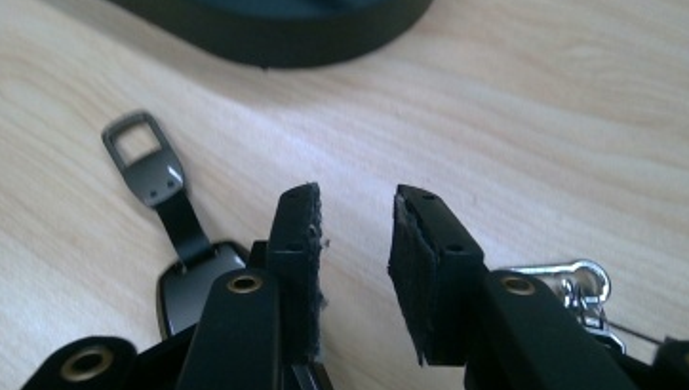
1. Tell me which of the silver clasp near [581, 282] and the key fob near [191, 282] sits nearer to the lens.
key fob
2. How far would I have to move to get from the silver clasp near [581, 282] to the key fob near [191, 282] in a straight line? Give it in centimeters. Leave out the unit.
13.3
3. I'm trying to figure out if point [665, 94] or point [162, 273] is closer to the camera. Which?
point [162, 273]
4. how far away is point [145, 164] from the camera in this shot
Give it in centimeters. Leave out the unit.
14.7
